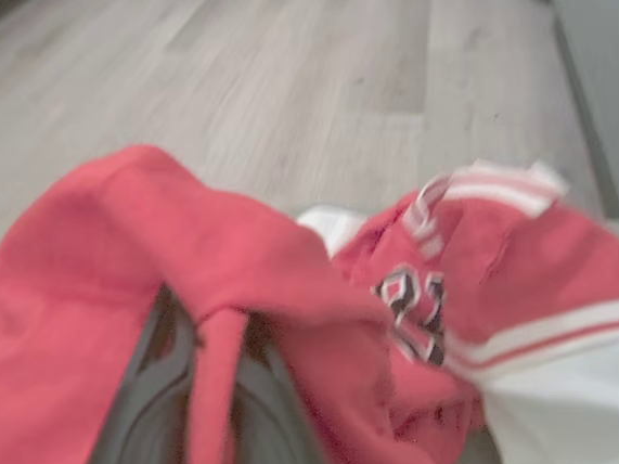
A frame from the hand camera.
What's the camera depth reading for the point at [47, 87] in feet? Use a full sentence. Answer: The depth of the point at [47, 87] is 4.6 ft.
What distance separates the point at [538, 243] from the camera in feet? Use a full sentence. Answer: Measured from the camera, the point at [538, 243] is 0.9 ft away.
For this image, determine the depth of the point at [477, 22]. (in feet) Use a full sentence. Answer: The photo places the point at [477, 22] at a depth of 5.0 ft.
What's the z-distance of the point at [460, 14] from the camera in feet? Use a full sentence. Answer: The point at [460, 14] sits 5.1 ft from the camera.
Can you measure the point at [511, 69] to the point at [451, 213] in feet? Use a full sentence. Answer: As the crow flies, the point at [511, 69] to the point at [451, 213] is 3.9 ft.
Need depth of the point at [260, 114] from the camera. (in feet) Use a full sentence. Answer: In this image, the depth of the point at [260, 114] is roughly 4.0 ft.
How far is the point at [451, 213] from me, looking through this camera in feet? Use a full sentence. Answer: The estimated depth of the point at [451, 213] from the camera is 0.8 ft.
Give me the depth of the point at [511, 69]. (in feet) Use a full sentence. Answer: Along the camera's viewing axis, the point at [511, 69] is 4.3 ft out.
